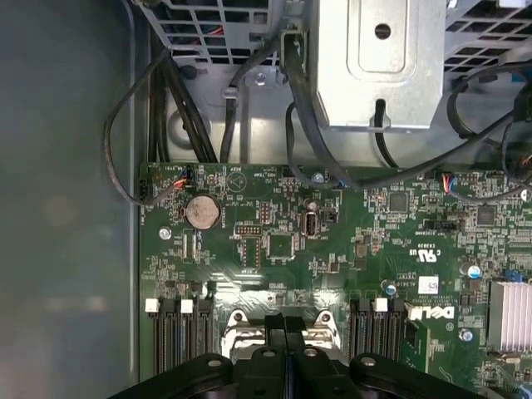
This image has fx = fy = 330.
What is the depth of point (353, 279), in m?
0.21
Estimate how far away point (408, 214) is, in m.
0.21
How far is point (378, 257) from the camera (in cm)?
21.3
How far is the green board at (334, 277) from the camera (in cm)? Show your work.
Actual size ≈ 22.9 cm
Edges: (139, 269), (489, 284)
Apparent size = sqrt((489 - 139)^2 + (284 - 269)^2) = 350 px
Distance from the camera = focal length * actual size / apparent size = 330 * 22.9 / 350 = 21.6 cm
